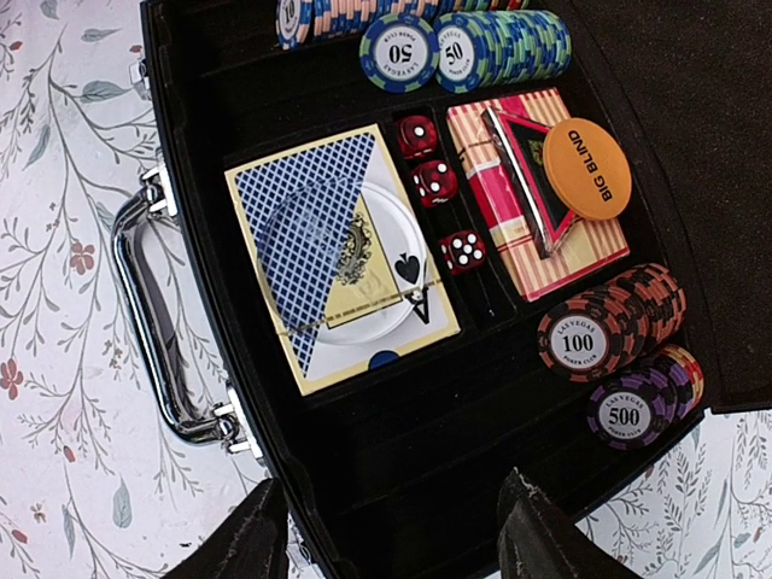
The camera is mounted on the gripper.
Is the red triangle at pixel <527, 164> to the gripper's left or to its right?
right
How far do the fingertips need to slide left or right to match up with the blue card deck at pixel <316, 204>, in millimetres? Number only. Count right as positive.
-27
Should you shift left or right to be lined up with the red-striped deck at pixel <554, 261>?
right
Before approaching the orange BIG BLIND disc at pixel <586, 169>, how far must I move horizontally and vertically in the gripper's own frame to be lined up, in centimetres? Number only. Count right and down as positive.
8.6, -6.5
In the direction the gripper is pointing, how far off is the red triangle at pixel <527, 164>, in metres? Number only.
0.102
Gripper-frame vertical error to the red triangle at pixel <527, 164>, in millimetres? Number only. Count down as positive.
-65
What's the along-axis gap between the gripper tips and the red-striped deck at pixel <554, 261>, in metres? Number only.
0.093
